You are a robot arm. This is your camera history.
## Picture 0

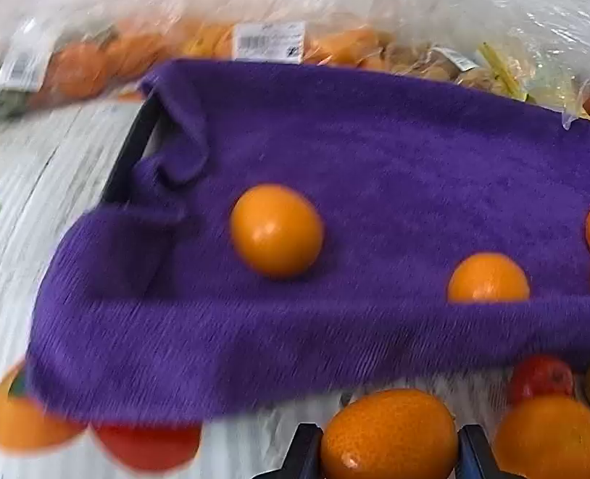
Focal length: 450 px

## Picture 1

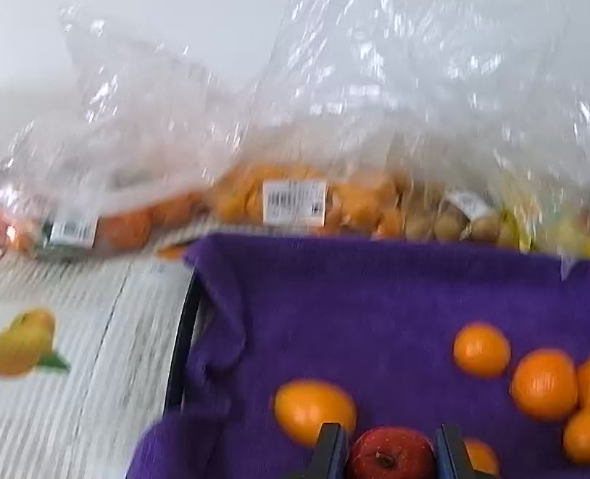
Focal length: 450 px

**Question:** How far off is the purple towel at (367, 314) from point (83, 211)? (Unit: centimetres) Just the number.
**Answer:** 22.7

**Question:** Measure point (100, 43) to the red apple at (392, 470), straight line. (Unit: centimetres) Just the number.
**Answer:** 29.4

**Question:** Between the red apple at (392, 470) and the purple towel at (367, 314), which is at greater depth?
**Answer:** purple towel

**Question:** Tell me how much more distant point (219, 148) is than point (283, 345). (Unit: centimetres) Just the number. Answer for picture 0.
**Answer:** 12.3

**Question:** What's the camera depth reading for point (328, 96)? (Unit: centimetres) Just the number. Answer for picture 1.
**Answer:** 23.0

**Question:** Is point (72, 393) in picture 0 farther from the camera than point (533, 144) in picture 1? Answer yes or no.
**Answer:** no

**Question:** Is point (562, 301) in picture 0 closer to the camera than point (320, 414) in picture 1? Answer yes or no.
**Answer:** yes

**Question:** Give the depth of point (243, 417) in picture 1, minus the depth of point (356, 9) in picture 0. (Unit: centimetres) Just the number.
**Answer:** -8.6

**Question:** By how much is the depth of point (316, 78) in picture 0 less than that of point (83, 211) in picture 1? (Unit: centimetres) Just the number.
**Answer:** 4.2

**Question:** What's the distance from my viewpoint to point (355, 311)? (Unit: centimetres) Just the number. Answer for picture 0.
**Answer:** 12.1

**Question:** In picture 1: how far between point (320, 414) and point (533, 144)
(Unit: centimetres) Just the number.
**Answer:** 22.6

